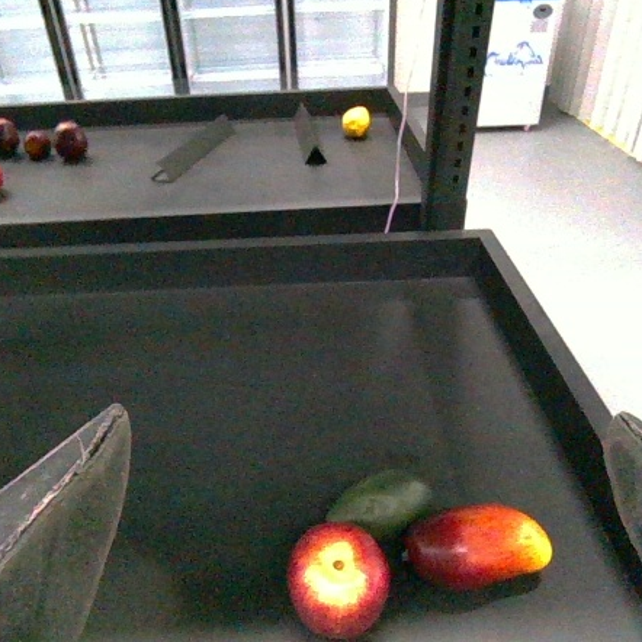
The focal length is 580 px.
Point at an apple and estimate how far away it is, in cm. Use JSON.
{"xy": [337, 578], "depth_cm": 43.2}
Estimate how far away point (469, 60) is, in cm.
74.6
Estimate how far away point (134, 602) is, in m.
0.482
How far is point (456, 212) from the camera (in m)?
0.886
